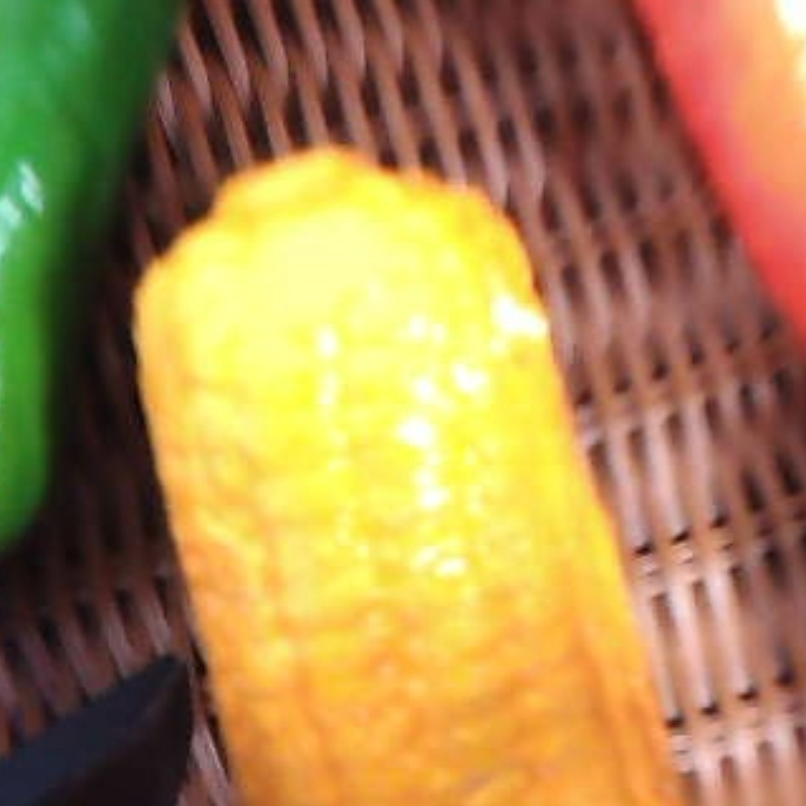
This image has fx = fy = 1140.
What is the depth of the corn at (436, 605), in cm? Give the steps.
Physical size ≈ 4.5 cm
Opposite edges: (209, 672), (619, 552)
Size in the image = sqrt((619 - 209)^2 + (672 - 552)^2) = 427 px
Distance = focal length * physical size / size in the image = 1140 * 4.5 / 427 = 12.0 cm
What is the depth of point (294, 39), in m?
0.162
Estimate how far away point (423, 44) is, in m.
0.162
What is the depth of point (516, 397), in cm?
11.7
